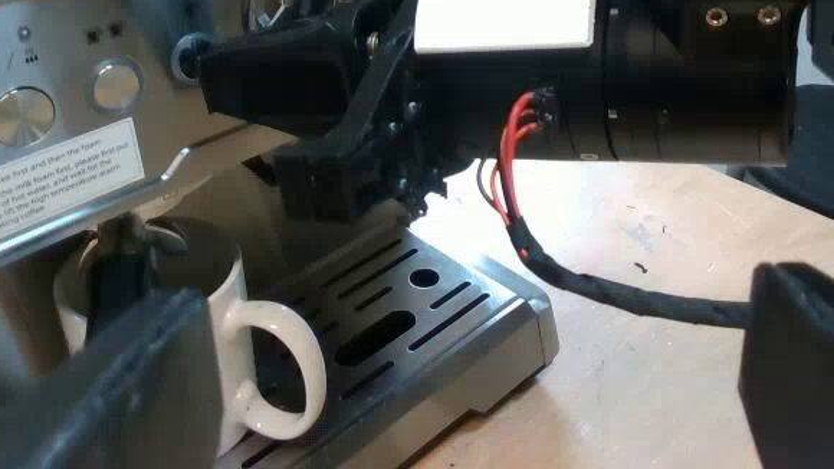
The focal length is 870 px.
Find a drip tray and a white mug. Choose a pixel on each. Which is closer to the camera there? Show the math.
Drip tray: at (429, 338), depth: about 49.1 cm
White mug: at (210, 268), depth: about 39.5 cm
Compare the depths: 39.5 < 49.1
Closer to the camera: white mug
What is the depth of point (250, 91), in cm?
27.9
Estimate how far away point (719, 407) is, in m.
0.528
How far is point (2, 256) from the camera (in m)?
0.276
